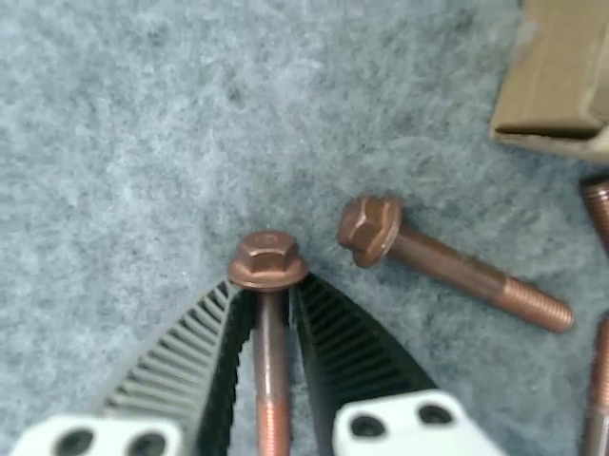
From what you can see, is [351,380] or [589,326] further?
[589,326]

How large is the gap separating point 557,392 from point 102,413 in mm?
134

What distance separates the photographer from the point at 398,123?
12.3cm

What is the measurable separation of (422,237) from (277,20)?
0.072m

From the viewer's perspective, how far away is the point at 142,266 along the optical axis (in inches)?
4.97

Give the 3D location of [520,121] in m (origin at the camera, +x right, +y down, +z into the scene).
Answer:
(0.055, -0.028, 0.111)

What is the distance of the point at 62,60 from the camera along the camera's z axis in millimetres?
115

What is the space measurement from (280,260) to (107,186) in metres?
0.055

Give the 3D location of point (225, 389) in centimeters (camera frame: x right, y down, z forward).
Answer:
(-1.7, 3.4, 9.1)

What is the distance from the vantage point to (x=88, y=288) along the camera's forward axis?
12.7 cm

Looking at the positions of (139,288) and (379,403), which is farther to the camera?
(139,288)

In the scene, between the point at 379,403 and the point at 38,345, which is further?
the point at 38,345

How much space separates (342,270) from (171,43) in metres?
0.079

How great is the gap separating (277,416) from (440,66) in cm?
11.0

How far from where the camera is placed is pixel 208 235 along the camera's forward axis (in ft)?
0.411

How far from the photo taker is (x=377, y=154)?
0.124 metres

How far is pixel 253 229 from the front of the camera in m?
0.126

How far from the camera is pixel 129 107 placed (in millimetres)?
118

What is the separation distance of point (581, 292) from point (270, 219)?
9.8 centimetres

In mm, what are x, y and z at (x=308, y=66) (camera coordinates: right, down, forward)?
(1, -45, 119)

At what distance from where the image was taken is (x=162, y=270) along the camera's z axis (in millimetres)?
127
